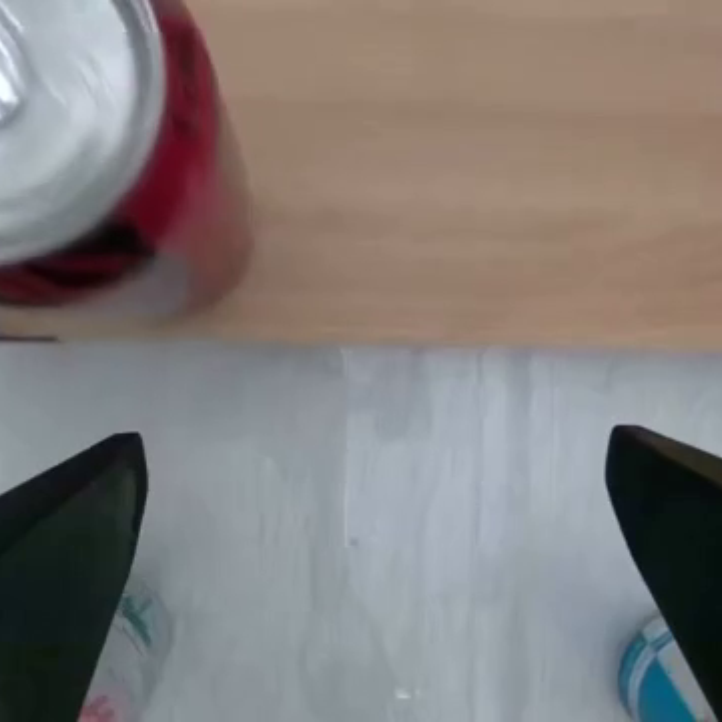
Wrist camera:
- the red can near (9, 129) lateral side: left
